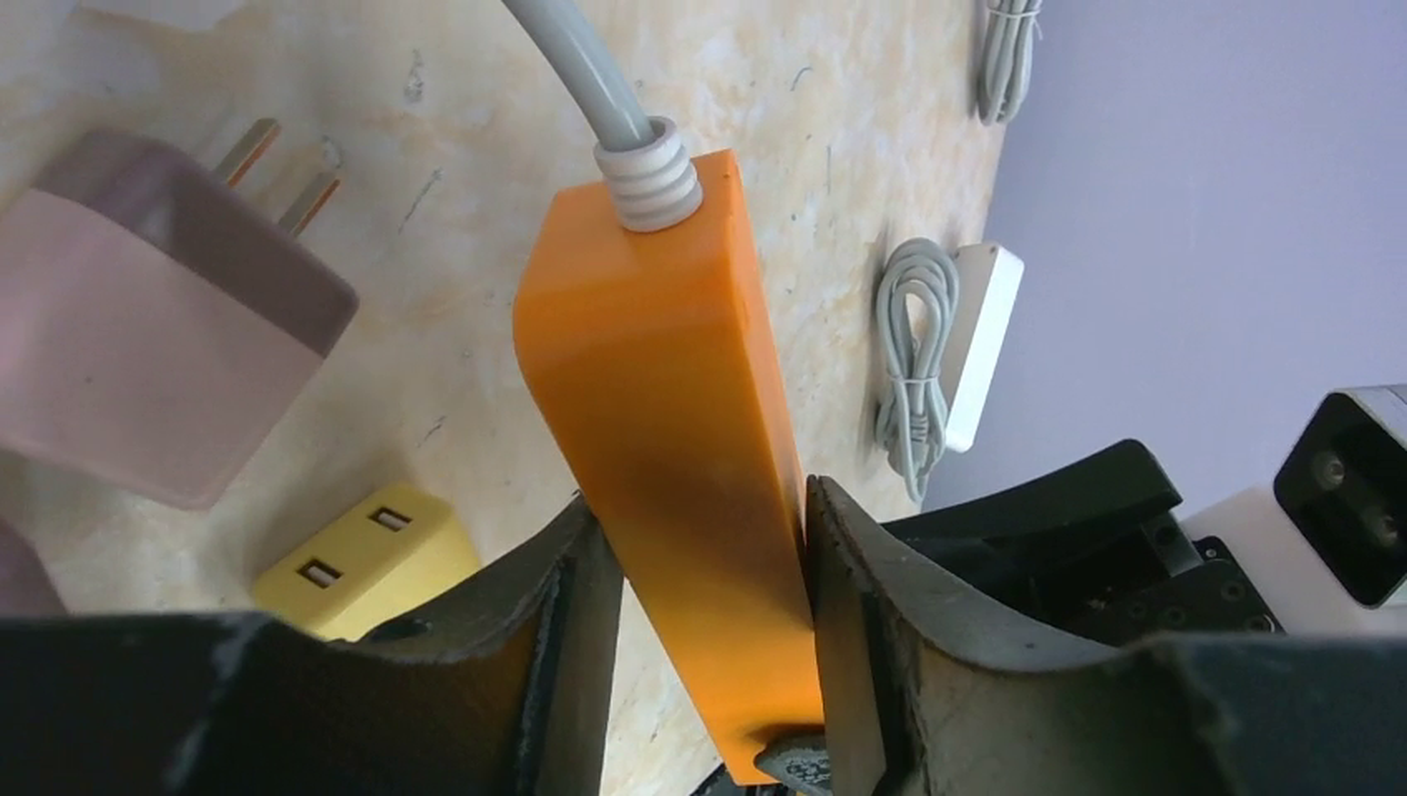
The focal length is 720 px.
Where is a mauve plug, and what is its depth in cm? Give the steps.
Position in the image: (178, 315)
Edges: (179, 151), (179, 506)
Apparent size = 506 - 151 = 355 px
Actual size ≈ 5.4 cm
Distance = focal length * actual size / apparent size = 720 * 5.4 / 355 = 11.0 cm
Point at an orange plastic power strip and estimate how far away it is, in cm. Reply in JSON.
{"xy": [642, 330], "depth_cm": 8.9}
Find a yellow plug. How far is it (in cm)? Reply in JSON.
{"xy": [394, 554], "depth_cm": 15.1}
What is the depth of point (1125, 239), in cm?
65.3
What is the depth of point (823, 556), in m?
0.115
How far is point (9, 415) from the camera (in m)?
0.091
